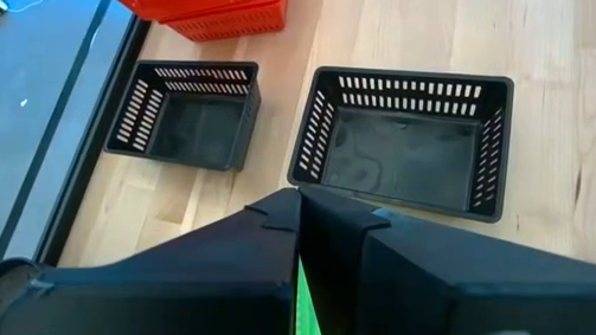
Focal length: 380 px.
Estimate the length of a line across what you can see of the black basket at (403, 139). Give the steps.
Physical span: about 15.4 cm
Edge pixels: (301, 126), (508, 150)
Span in pixels = sqrt((508 - 301)^2 + (150 - 126)^2) = 208 px
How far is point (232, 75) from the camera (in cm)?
40.6
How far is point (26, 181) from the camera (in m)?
1.860
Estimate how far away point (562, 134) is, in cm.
28.8
